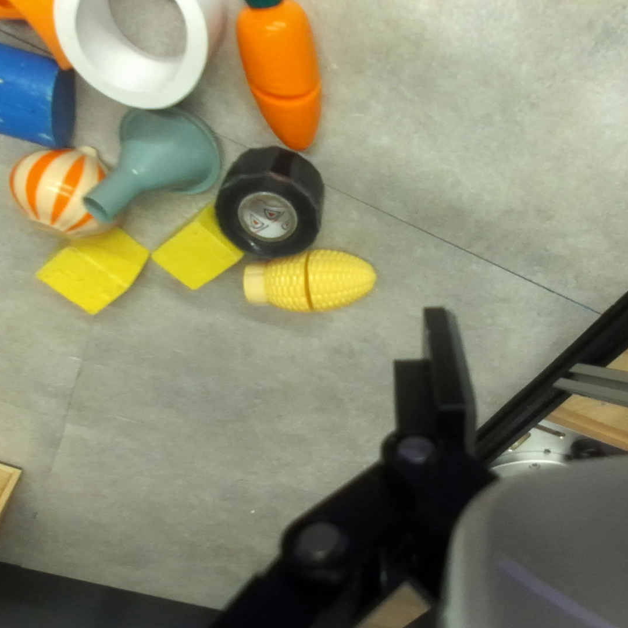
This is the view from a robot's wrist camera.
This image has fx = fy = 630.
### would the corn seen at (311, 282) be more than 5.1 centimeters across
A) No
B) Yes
A

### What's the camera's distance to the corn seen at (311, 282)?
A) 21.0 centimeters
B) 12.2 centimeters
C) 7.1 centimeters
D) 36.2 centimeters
D

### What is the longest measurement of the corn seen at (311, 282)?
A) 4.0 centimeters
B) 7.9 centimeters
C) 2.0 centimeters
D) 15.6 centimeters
B

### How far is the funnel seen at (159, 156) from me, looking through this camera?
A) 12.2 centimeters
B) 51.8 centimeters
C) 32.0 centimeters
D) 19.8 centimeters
C

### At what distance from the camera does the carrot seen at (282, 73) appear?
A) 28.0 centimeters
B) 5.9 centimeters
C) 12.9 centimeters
A

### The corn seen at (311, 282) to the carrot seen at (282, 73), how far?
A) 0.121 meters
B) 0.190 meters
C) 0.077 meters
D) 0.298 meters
A

